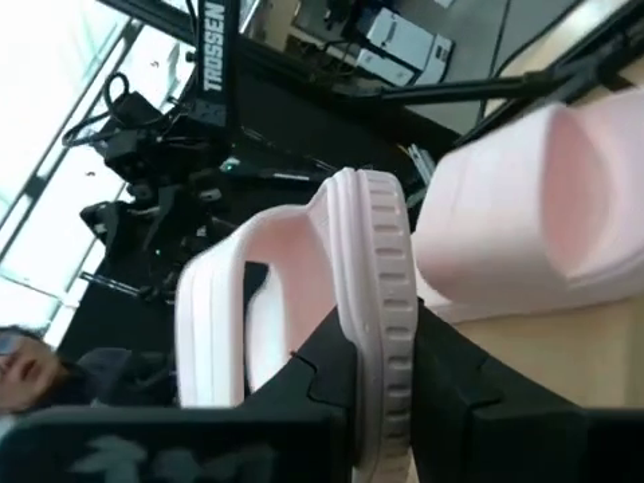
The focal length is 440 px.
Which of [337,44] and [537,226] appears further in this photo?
[337,44]

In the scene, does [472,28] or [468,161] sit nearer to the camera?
[468,161]

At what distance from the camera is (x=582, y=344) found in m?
0.186

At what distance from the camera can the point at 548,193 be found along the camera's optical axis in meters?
0.177

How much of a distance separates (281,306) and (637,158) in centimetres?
15.2

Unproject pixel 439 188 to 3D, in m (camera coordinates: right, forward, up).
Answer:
(0.063, 0.234, 0.029)

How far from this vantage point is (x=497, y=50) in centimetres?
295.0

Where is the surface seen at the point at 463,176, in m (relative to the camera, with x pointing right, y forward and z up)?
(0.073, 0.224, 0.034)

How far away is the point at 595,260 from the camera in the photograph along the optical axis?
0.556ft

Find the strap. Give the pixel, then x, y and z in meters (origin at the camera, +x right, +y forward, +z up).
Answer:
[223, 302], at (-0.029, 0.130, -0.018)

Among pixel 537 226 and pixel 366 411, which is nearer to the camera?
pixel 366 411

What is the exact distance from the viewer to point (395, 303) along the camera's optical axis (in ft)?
0.282

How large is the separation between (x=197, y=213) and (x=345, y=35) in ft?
12.318

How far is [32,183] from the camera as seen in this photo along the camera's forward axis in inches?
104.57

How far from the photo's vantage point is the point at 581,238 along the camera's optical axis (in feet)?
0.571

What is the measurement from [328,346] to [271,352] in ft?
0.201

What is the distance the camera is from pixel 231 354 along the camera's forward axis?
0.419 feet

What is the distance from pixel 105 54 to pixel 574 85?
10.557 ft
